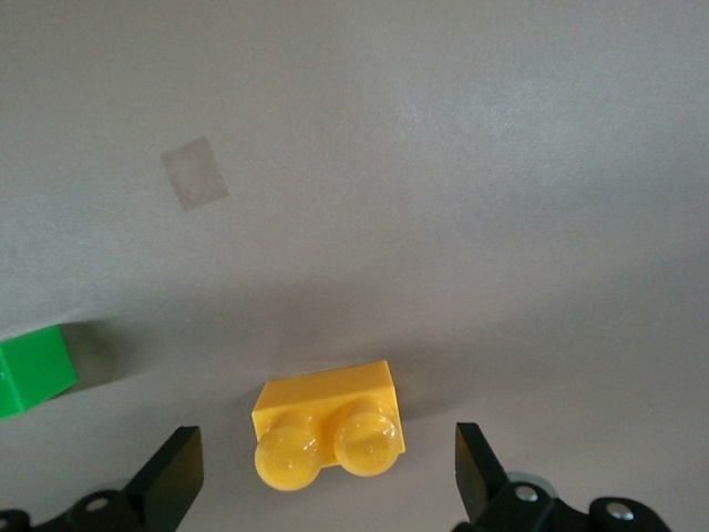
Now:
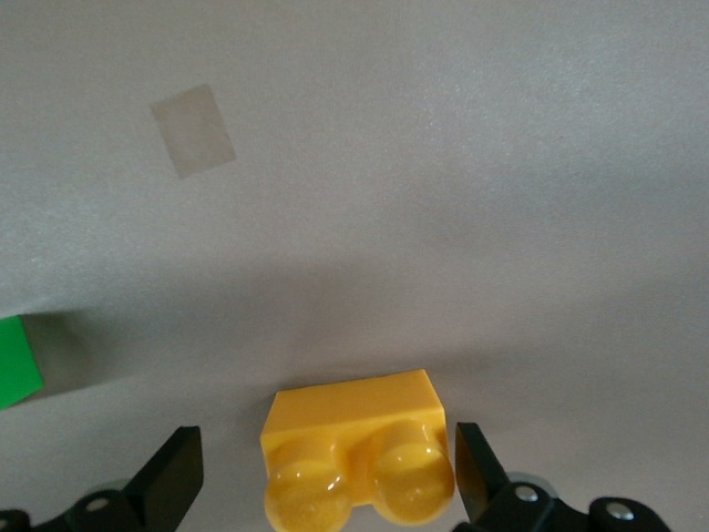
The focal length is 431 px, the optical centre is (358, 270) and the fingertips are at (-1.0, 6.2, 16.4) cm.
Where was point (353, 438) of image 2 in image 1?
[324, 411]
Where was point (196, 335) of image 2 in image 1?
[200, 336]
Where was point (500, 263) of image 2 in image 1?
[444, 272]
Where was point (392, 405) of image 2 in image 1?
[355, 386]
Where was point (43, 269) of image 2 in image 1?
[77, 287]
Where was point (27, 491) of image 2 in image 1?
[65, 468]
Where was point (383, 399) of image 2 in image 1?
[350, 383]
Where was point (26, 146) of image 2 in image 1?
[62, 190]
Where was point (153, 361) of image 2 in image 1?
[166, 359]
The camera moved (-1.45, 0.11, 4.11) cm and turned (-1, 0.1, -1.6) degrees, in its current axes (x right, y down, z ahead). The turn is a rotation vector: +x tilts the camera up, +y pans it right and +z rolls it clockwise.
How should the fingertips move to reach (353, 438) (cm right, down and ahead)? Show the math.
Match in image 1: (324, 411)
Lens distortion: small
Without the rotation = (324, 411) rotated by (1, -0.1, 1.6) degrees = (320, 402)
Disparity in y = 402 − 438 = -36 px
Pixels from centre = 402 − 270 = 132 px
Depth = (focal length × move down − pixels from centre × move ahead) ÷ disparity = (431 × 0.11 − 132 × 4.11) ÷ (-36) = (47.41 − 542.52) ÷ (-36) = -495.11 ÷ (-36) = 13.8 cm
Right of the camera = (x − centre x) × depth ÷ focal length = (353 − 358) × 13.8 ÷ 431 = -0.2 cm
Down from the camera = (y − centre y) × depth ÷ focal length = (438 − 270) × 13.8 ÷ 431 = 5.4 cm
From the fingertips = (right, down, depth) − fingertips = (-0.2, 5.4, 13.8) − (-1.0, 6.2, 16.4) = (0.8, -0.8, -2.6) cm
Between the fingers? maybe
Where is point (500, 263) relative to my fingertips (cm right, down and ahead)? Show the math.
Match in image 1: (444, 272)
Lens distortion: small
Without the rotation = (444, 272) rotated by (1, -0.1, 1.6) degrees = (443, 267)
Disparity in x = 443 − 500 = -57 px
Pixels from centre = 443 − 358 = 85 px
Depth = (focal length × move right − pixels from centre × move ahead) ÷ disparity = (431 × (-1.45) − 85 × 4.11) ÷ (-57) = (-624.95 − 349.35) ÷ (-57) = -974.3 ÷ (-57) = 17.1 cm
Right of the camera = (x − centre x) × depth ÷ focal length = (500 − 358) × 17.1 ÷ 431 = 5.6 cm
Down from the camera = (y − centre y) × depth ÷ focal length = (263 − 270) × 17.1 ÷ 431 = -0.3 cm
From the fingertips = (right, down, depth) − fingertips = (5.6, -0.3, 17.1) − (-1.0, 6.2, 16.4) = (6.6, -6.5, 0.7) cm
Between the fingers? no
